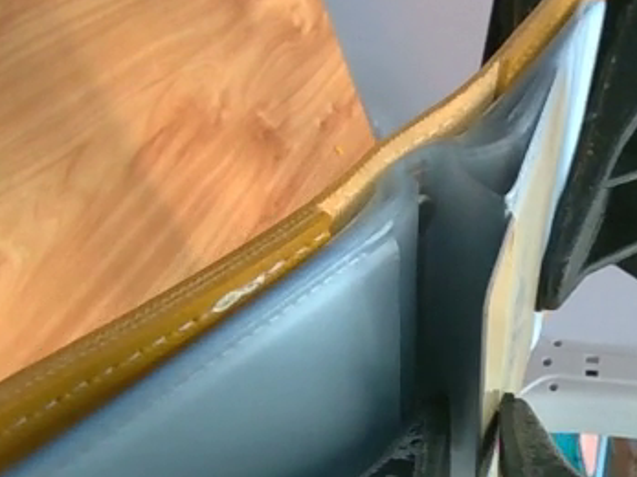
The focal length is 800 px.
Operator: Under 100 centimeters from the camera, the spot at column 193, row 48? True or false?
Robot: true
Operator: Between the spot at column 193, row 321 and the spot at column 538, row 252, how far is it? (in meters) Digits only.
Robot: 0.088
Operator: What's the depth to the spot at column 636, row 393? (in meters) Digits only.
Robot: 0.470
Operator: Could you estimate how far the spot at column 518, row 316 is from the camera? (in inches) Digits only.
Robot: 5.7
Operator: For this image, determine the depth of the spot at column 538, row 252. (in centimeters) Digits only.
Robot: 15.5
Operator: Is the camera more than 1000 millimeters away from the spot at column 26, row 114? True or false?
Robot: false
